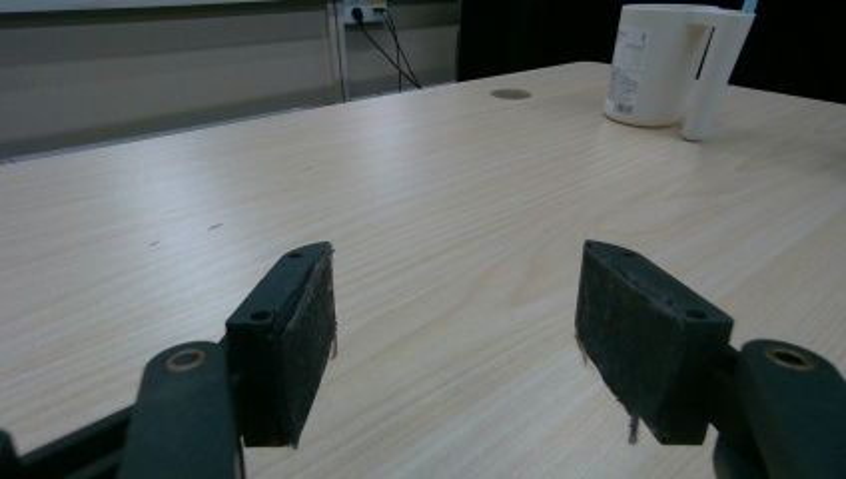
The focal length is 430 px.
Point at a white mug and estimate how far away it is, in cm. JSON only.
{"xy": [659, 94], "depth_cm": 37.9}
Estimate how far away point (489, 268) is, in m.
0.22
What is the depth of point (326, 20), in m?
1.46
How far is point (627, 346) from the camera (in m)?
0.08
